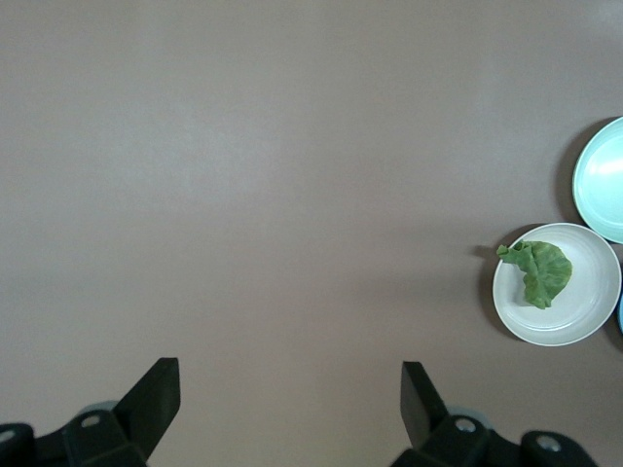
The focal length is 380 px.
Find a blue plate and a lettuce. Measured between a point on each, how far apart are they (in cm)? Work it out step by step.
Blue plate: at (598, 175), depth ≈ 57.8 cm
Lettuce: at (548, 269), depth ≈ 59.5 cm
Gap in the image plane ≈ 16.2 cm
Depth gap = 59.5 - 57.8 = 1.7 cm
Distance = sqrt(gap in the image plane^2 + depth gap^2) = sqrt(16.2^2 + 1.7^2) = 16.3 cm
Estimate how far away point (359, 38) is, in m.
0.569
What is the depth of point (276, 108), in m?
0.584
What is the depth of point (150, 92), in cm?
58.6
